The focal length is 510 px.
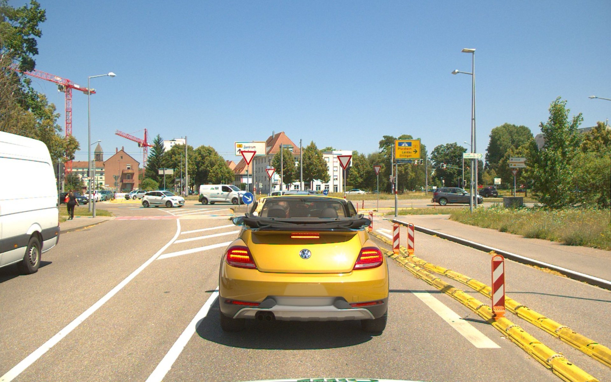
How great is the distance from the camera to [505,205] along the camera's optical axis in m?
29.3

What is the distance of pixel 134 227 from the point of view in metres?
23.4

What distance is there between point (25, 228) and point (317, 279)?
7.07 metres

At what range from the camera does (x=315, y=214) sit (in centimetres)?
632

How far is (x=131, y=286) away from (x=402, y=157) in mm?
24060

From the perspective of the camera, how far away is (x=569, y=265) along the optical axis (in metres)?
10.1

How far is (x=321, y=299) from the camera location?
15.5ft

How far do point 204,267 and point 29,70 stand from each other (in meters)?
23.4

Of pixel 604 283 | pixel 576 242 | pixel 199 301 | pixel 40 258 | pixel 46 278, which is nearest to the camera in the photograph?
pixel 199 301

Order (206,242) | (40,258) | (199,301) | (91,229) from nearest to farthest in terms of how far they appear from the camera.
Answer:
(199,301) < (40,258) < (206,242) < (91,229)

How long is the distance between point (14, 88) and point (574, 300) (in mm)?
24448

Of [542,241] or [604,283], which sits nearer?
[604,283]

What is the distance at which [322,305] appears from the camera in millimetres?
4735

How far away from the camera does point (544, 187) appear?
29.5 meters

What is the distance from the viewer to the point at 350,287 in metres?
4.78

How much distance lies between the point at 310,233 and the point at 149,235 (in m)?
14.8

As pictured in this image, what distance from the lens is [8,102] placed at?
21.8m

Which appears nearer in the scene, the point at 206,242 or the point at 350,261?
the point at 350,261

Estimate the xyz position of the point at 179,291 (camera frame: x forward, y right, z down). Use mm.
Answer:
(7872, -2016, 1508)

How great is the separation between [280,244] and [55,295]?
14.9ft

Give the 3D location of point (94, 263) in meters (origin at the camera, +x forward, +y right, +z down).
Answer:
(11.36, -4.79, 1.59)

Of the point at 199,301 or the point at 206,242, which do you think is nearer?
the point at 199,301

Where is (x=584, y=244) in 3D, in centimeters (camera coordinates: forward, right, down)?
(1323, 707, 140)
